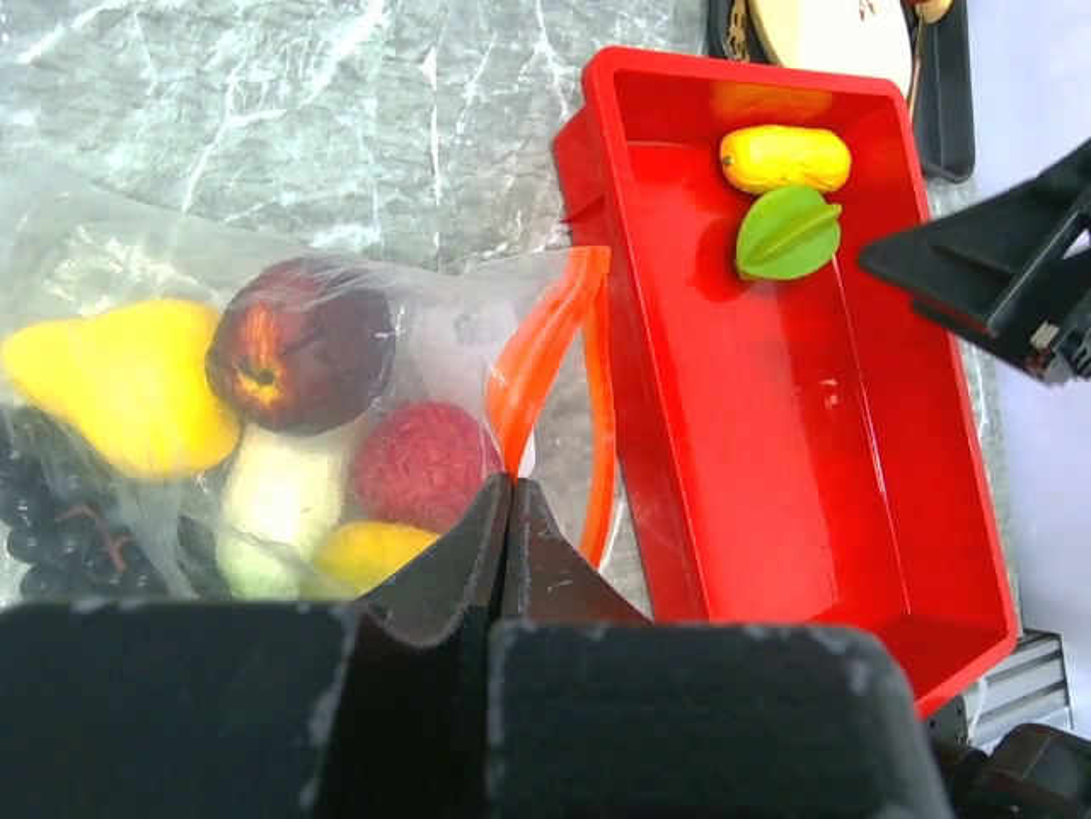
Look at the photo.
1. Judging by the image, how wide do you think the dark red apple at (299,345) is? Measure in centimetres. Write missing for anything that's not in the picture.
Roughly 7.3 centimeters
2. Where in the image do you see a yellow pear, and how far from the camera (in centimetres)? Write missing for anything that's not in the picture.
(116,384), 25.8 centimeters
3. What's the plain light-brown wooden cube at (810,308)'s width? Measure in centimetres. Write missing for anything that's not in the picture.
missing
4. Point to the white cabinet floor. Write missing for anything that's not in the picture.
missing
